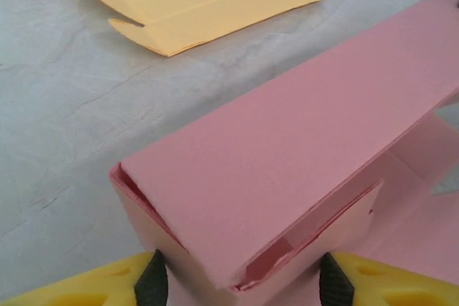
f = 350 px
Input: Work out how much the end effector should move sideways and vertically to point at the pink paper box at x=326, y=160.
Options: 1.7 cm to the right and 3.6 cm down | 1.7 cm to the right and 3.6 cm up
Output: 1.7 cm to the right and 3.6 cm up
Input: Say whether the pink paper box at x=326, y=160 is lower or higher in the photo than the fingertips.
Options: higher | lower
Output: higher
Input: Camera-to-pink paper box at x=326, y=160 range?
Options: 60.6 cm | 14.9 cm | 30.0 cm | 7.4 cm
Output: 7.4 cm
